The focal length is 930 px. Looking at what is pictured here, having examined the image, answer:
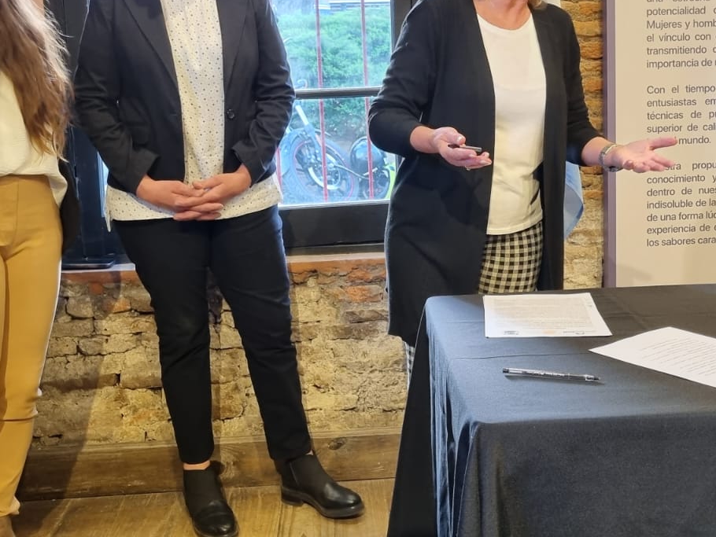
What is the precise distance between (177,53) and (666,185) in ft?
4.75

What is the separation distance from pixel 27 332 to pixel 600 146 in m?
1.40

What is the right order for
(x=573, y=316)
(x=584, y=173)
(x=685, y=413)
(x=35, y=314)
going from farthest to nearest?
(x=584, y=173), (x=35, y=314), (x=573, y=316), (x=685, y=413)

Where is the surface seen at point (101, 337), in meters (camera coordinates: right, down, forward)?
(-0.75, 0.20, 2.84)

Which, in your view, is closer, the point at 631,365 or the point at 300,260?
the point at 631,365

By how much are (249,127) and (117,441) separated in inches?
43.2

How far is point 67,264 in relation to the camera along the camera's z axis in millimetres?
2912

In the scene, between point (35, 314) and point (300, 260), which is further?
point (300, 260)

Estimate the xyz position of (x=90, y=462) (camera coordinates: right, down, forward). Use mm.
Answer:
(-777, 564, 2872)

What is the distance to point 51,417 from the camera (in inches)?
114

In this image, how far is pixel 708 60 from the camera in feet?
8.64

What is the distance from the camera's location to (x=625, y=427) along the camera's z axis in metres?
1.14

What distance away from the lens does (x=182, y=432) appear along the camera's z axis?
101 inches

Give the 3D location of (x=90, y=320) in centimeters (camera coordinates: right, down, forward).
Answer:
(-78, 15, 283)

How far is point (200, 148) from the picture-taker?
2.36m

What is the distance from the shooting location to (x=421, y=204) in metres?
2.08

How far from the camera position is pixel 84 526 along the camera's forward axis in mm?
2701

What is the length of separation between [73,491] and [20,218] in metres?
1.05

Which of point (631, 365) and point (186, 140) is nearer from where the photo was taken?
point (631, 365)

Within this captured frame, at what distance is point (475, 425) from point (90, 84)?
5.17 feet

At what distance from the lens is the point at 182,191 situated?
230 centimetres

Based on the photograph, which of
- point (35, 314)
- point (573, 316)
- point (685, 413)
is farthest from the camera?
point (35, 314)

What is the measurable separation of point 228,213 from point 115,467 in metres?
0.95
